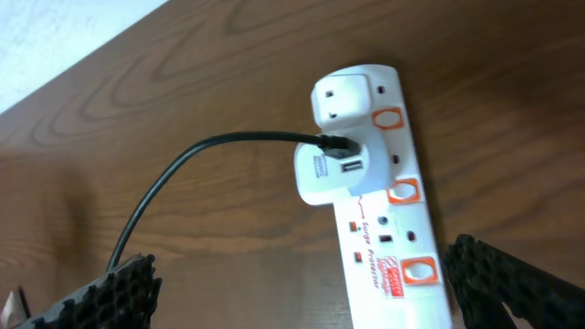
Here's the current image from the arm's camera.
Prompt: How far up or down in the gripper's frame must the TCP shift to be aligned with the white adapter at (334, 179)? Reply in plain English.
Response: Move 21 millimetres down.

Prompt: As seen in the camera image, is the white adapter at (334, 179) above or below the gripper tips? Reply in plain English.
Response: The white adapter at (334, 179) appears above the gripper tips in the camera image.

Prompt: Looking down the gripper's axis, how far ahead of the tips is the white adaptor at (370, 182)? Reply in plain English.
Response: Roughly 97 millimetres.

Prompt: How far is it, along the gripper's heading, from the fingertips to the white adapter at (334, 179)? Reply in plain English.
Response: Approx. 104 millimetres.

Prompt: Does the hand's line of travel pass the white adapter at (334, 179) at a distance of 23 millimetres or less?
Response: No.

